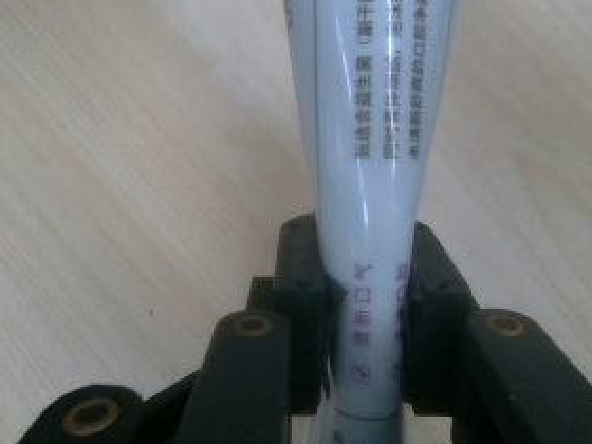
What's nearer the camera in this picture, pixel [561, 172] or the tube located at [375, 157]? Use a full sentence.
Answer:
Of pixel [561, 172] and the tube located at [375, 157], the camera is closer to the tube located at [375, 157].
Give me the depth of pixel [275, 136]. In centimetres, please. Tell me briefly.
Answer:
From the lens, pixel [275, 136] is about 16.3 cm away.
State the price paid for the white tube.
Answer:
Can't tell from the photo.
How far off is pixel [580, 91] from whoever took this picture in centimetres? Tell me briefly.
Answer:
The distance between the lens and pixel [580, 91] is 16.6 cm.
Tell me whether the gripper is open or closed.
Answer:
The gripper is closed around the white tube.
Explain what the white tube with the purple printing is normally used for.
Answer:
It looks like a toothpaste tube, normally used for cleaning teeth and freshening breath.
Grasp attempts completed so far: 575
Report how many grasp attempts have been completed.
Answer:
575 grasp attempts have been completed so far.
